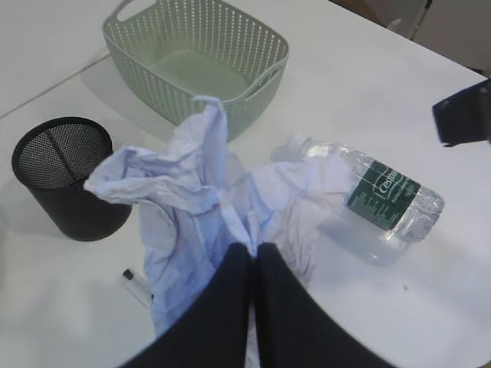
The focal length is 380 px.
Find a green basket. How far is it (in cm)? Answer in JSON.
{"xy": [181, 50], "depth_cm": 57.0}
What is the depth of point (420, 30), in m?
1.690
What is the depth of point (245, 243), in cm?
12.3
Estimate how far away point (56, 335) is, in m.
0.344
